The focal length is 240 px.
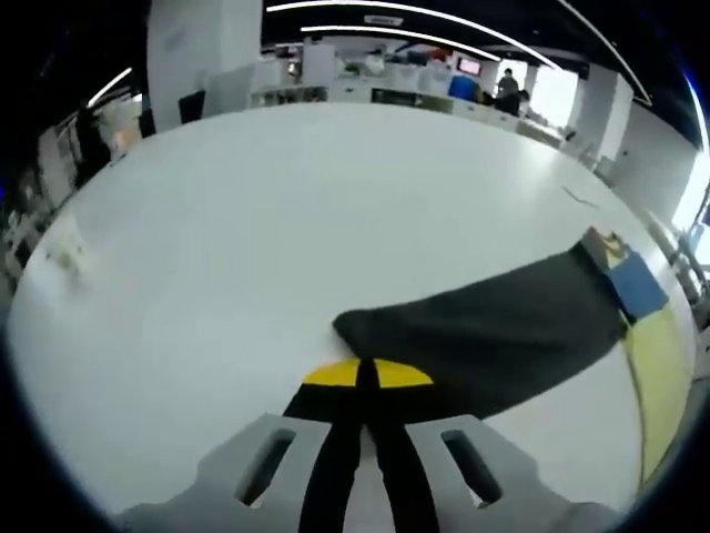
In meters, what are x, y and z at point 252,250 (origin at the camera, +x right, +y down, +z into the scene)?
(-0.094, -0.008, 0.181)

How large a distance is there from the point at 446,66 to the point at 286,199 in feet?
20.892

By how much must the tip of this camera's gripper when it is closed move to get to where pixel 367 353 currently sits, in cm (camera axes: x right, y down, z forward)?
(0.4, 0.1, 0.0)

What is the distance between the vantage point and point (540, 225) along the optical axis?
0.249m

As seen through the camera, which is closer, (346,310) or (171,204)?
(346,310)

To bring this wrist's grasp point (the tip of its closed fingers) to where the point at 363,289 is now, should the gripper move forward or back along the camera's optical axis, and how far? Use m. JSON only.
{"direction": "forward", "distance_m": 0.039}

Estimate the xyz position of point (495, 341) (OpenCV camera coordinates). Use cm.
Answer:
(8.6, 5.3, 13.1)

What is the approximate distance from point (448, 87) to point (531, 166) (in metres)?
1.997

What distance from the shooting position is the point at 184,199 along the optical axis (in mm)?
238

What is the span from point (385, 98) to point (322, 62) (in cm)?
136.3

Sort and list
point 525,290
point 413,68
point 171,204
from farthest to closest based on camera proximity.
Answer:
point 413,68 → point 171,204 → point 525,290

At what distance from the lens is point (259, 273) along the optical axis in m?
0.165

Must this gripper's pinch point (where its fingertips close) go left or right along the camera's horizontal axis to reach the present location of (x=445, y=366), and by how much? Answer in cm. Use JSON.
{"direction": "right", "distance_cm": 5.0}

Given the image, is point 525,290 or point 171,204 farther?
point 171,204

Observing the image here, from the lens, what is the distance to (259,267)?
6.70 inches

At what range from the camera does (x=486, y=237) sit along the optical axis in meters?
0.217

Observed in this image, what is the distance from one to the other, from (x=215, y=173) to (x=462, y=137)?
21.98 inches

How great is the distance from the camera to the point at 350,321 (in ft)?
0.449

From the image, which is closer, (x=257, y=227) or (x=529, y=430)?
(x=529, y=430)

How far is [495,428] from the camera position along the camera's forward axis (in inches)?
3.74

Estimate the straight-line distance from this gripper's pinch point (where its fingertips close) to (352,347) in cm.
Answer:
0.7

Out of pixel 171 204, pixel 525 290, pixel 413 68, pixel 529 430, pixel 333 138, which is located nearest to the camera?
pixel 529 430

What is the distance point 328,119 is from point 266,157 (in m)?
0.276

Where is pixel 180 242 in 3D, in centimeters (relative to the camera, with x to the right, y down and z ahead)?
(-18.5, -1.8, 18.3)

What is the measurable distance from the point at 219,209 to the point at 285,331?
17.5cm

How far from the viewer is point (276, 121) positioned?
1.675ft

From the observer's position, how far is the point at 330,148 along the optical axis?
1.160ft
